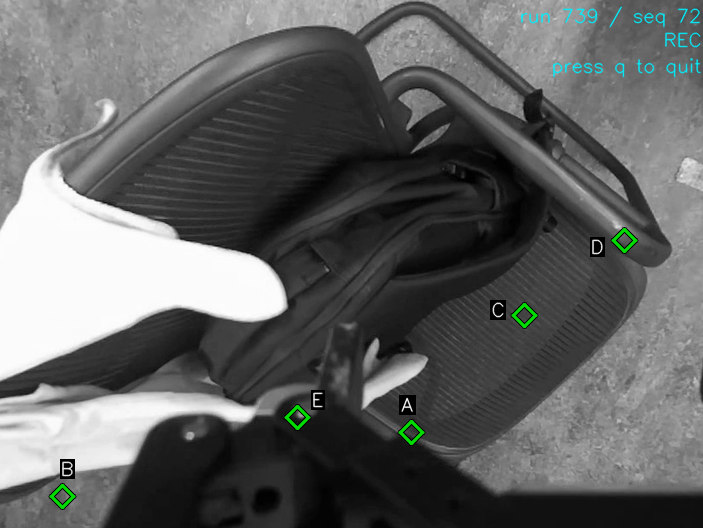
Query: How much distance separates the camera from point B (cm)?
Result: 190.3
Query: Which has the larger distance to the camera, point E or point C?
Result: point C
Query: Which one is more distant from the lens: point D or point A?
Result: point A
